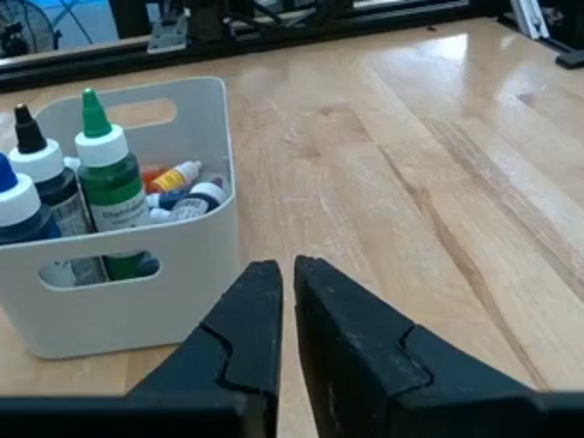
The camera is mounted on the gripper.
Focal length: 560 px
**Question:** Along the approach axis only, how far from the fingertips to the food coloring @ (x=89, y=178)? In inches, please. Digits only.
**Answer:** 7.3

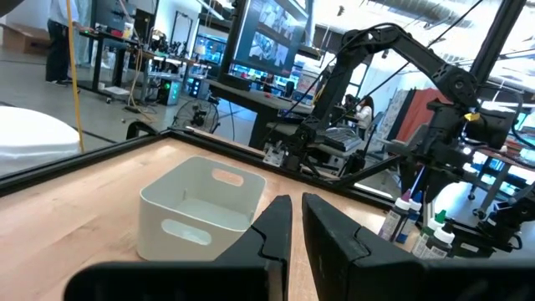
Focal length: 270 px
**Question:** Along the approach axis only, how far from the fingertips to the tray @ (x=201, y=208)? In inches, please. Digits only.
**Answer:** 12.1

